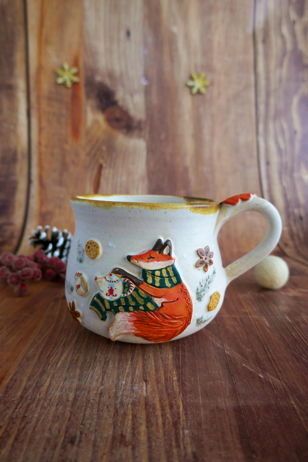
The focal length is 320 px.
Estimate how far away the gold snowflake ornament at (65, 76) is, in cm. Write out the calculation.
Edges: (67, 63), (67, 87)
Real span ≈ 3.5 cm
Apparent span = 87 - 63 = 24 px
Distance = focal length × real span / apparent span = 320 × 3.5 / 24 = 46.7 cm
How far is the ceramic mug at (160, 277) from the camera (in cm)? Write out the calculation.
Edges: (70, 246), (275, 246)
Real span ≈ 13.2 cm
Apparent span = 275 - 70 = 205 px
Distance = focal length × real span / apparent span = 320 × 13.2 / 205 = 20.6 cm
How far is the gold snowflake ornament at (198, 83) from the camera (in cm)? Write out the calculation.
Edges: (185, 83), (209, 83)
Real span ≈ 3.4 cm
Apparent span = 209 - 185 = 24 px
Distance = focal length × real span / apparent span = 320 × 3.4 / 24 = 45.3 cm
